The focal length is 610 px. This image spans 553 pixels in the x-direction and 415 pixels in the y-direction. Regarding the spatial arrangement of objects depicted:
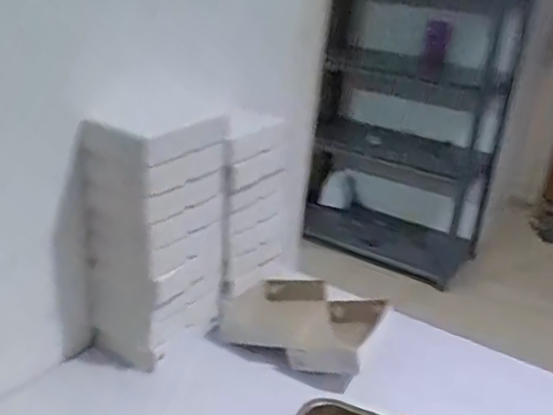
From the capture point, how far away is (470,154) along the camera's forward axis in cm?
233.5

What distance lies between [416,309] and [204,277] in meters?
2.017

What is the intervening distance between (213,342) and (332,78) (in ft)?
4.794

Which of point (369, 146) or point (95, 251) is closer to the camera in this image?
point (95, 251)

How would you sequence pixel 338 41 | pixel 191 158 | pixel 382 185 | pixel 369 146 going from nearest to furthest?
pixel 191 158 → pixel 338 41 → pixel 369 146 → pixel 382 185

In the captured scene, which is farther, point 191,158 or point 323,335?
point 323,335

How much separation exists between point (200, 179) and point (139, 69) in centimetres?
29.7

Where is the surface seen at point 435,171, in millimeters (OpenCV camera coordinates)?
(606, -139, 2341)

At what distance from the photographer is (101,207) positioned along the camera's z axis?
828mm

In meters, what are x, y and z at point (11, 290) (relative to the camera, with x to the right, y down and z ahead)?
(-0.392, 0.123, 0.905)

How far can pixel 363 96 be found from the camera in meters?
2.072

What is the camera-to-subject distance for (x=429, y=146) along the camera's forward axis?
2127 millimetres

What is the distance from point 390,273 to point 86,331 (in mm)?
1849

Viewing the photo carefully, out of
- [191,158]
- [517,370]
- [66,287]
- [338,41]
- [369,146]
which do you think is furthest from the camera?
[369,146]

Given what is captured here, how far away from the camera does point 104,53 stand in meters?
1.011

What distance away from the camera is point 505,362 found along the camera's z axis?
100.5 centimetres

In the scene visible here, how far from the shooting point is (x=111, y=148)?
0.783 m

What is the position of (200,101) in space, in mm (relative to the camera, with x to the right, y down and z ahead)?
(-130, -180, 1043)

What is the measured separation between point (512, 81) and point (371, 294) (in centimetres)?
120.6

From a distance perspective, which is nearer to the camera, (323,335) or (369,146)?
(323,335)

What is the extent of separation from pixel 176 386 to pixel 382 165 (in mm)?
1619

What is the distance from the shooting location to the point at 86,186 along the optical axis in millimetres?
823

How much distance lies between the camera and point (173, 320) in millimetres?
915
